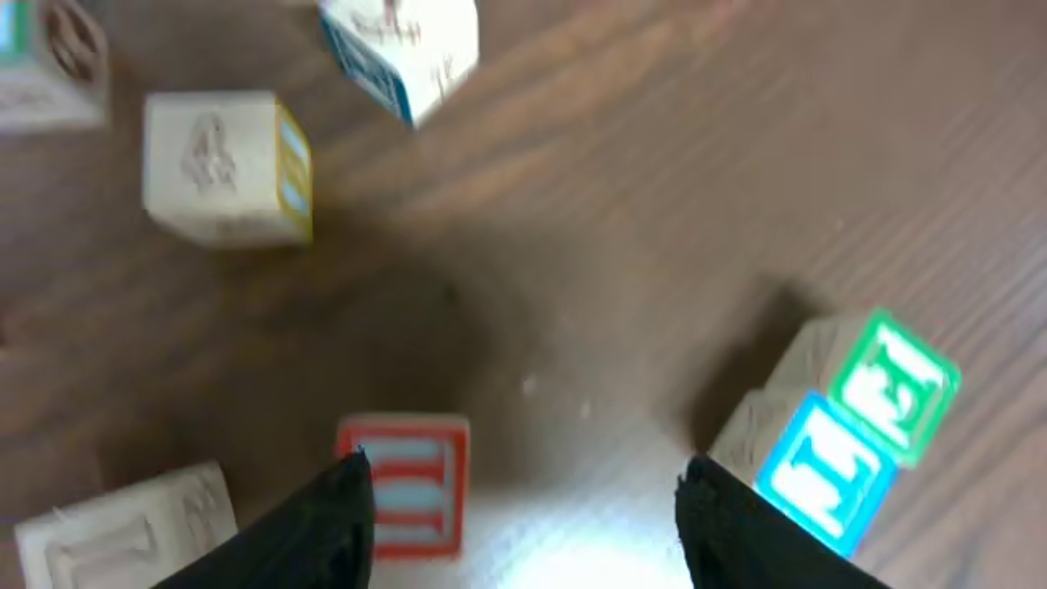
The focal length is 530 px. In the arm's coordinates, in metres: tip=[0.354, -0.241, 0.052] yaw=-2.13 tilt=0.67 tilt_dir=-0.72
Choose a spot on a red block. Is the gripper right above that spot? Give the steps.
Red block: at (406, 488)
Spot straight below the gripper: (498, 454)
Offset right in the image ≈ -0.023 m
Offset up in the image ≈ -0.005 m
Image right, in the arm's axes = (cos(yaw), sin(yaw)) = (cos(-2.13), sin(-2.13)) = (-0.531, -0.848)
Image up, in the arm's axes = (-sin(yaw), cos(yaw)) = (0.848, -0.531)
Move = offset right * image right + offset up * image up = -0.023 * (-0.531, -0.848) + (-0.005) * (0.848, -0.531) = (0.008, 0.022) m
Goal = tip + move = (0.354, -0.241) + (0.008, 0.022) = (0.362, -0.219) m
Distance to move = sqrt(0.008^2 + 0.022^2) = 0.023 m
Lined up (within 0.02 m)? 0.023 >= 0.02, so no
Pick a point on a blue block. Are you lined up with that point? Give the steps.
Blue block: at (825, 480)
Spot straight below the gripper: (498, 454)
Offset right in the image ≈ 0.078 m
Offset up in the image ≈ -0.004 m
Image right, in the arm's axes = (cos(yaw), sin(yaw)) = (cos(-2.13), sin(-2.13)) = (-0.531, -0.848)
Image up, in the arm's axes = (-sin(yaw), cos(yaw)) = (0.848, -0.531)
Move = offset right * image right + offset up * image up = 0.078 * (-0.531, -0.848) + (-0.004) * (0.848, -0.531) = (-0.045, -0.064) m
Goal = tip + move = (0.354, -0.241) + (-0.045, -0.064) = (0.309, -0.305) m
Distance to move = sqrt((-0.045)^2 + (-0.064)^2) = 0.078 m
Lined up (within 0.02 m)? 0.078 >= 0.02, so no
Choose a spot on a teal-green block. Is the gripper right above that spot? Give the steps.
Teal-green block: at (892, 380)
Spot straight below the gripper: (498, 454)
Offset right in the image ≈ 0.099 m
Offset up in the image ≈ 0.021 m
Image right, in the arm's axes = (cos(yaw), sin(yaw)) = (cos(-2.13), sin(-2.13)) = (-0.531, -0.848)
Image up, in the arm's axes = (-sin(yaw), cos(yaw)) = (0.848, -0.531)
Move = offset right * image right + offset up * image up = 0.099 * (-0.531, -0.848) + 0.021 * (0.848, -0.531) = (-0.035, -0.095) m
Goal = tip + move = (0.354, -0.241) + (-0.035, -0.095) = (0.319, -0.336) m
Distance to move = sqrt((-0.035)^2 + (-0.095)^2) = 0.101 m
Lined up (within 0.02 m)? 0.101 >= 0.02, so no
